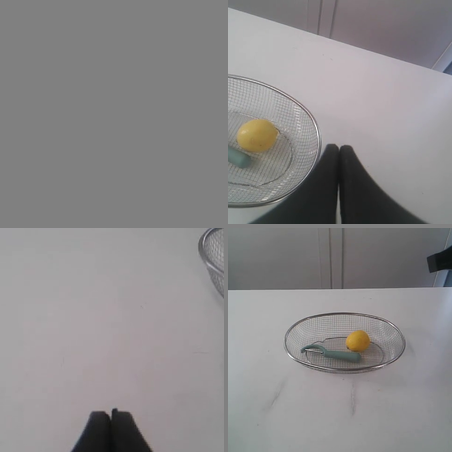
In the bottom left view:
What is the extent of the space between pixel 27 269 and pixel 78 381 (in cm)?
22.2

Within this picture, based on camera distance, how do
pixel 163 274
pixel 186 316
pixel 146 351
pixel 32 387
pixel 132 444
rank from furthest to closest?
1. pixel 163 274
2. pixel 186 316
3. pixel 146 351
4. pixel 32 387
5. pixel 132 444

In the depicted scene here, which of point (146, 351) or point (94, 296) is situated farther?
point (94, 296)

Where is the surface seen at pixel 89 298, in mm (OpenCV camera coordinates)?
(-27, -49, 430)

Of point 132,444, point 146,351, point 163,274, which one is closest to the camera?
point 132,444

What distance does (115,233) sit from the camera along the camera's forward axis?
22.80 inches

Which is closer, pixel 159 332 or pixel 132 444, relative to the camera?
pixel 132 444

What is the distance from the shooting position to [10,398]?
305 millimetres

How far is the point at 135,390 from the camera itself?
31.6 cm

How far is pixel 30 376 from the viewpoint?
0.326 meters

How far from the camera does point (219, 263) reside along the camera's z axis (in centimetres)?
44.8

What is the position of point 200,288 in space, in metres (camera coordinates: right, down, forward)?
(0.109, -0.063, 0.451)

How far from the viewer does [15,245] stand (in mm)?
540

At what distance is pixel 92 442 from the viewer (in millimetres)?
94

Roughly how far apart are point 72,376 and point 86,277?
0.181 metres

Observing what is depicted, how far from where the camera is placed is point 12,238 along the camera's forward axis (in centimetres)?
55.9

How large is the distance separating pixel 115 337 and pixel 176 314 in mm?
83

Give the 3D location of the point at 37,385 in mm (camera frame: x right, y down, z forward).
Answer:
(-66, 40, 318)

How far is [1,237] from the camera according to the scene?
561 millimetres

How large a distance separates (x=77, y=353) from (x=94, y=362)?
21mm

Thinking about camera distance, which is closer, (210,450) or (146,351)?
(210,450)

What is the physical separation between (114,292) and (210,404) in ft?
0.633

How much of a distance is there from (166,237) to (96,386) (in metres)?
0.337
